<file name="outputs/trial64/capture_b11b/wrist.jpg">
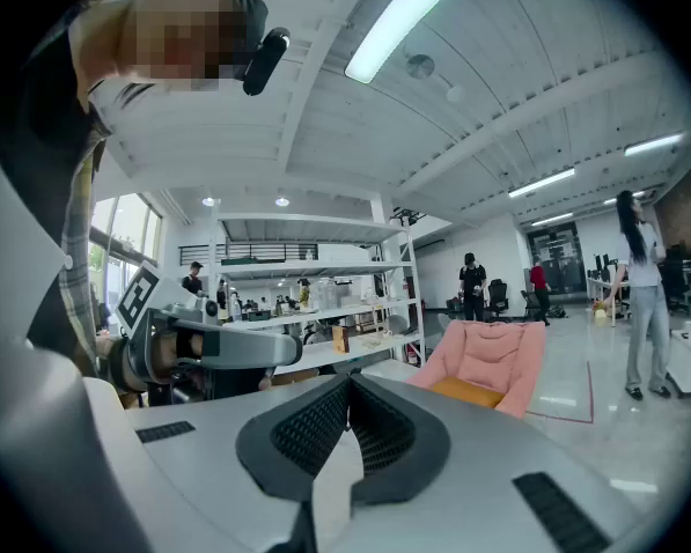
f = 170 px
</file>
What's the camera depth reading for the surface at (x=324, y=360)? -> 4.5ft.
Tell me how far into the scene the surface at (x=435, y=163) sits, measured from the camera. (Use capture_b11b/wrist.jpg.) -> 6.8ft.
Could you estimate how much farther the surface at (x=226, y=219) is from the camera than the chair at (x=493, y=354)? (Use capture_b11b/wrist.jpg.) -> 1.5ft.
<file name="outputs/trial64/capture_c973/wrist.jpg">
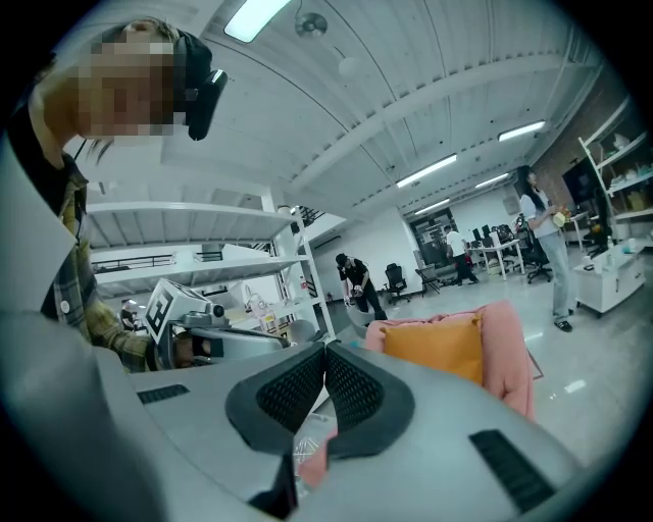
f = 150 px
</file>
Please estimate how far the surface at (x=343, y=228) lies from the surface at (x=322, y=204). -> 7.6ft.
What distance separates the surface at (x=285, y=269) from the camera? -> 5.9ft.
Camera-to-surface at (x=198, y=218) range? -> 3.1ft.
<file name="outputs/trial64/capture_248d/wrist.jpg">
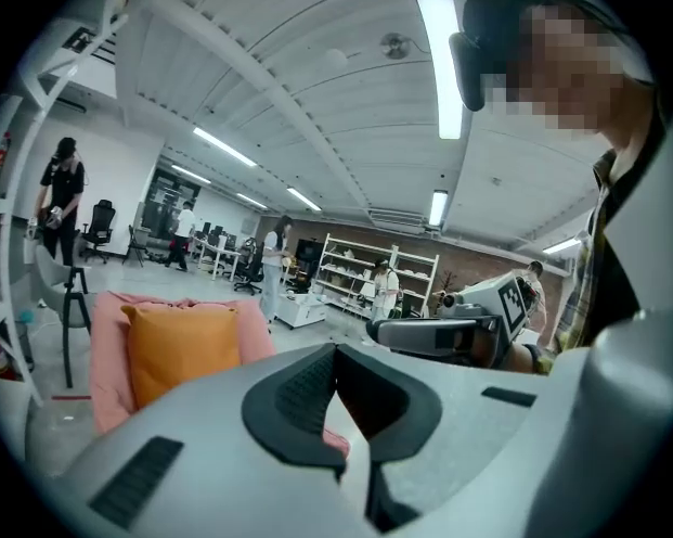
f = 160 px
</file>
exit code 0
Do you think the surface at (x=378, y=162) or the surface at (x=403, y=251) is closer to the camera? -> The surface at (x=378, y=162).
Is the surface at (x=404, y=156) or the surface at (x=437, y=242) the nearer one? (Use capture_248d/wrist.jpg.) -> The surface at (x=404, y=156).
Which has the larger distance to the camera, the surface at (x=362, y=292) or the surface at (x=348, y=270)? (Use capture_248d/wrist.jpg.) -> The surface at (x=348, y=270).
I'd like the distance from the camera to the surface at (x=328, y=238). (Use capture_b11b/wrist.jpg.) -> 6.8ft.
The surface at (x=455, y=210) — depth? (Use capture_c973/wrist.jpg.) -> 14.7ft.
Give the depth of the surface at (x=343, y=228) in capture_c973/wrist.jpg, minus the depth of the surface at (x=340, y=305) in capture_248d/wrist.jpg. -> 3.1ft.
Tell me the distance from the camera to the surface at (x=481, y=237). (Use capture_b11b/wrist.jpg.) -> 13.3ft.
